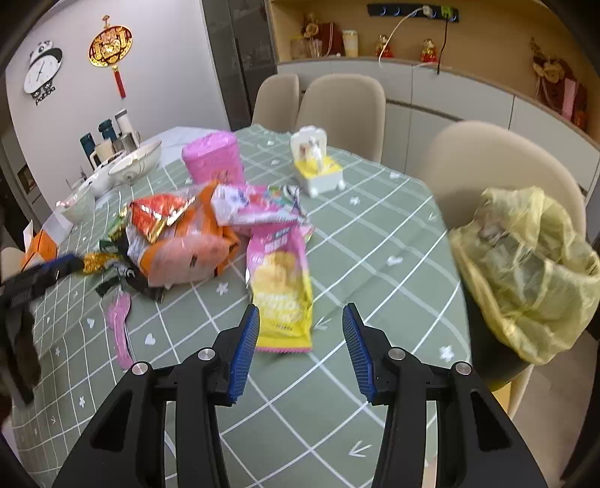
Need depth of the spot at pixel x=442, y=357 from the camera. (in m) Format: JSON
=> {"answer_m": 0.146}
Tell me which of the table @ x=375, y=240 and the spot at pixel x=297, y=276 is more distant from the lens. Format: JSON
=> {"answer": "table @ x=375, y=240"}
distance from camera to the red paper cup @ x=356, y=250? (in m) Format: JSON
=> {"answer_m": null}
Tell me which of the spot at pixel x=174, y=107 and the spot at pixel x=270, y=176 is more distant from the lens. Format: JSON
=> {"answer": "spot at pixel x=174, y=107"}
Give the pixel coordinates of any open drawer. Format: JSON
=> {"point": null}
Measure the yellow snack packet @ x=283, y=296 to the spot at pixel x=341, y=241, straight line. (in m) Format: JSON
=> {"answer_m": 0.094}
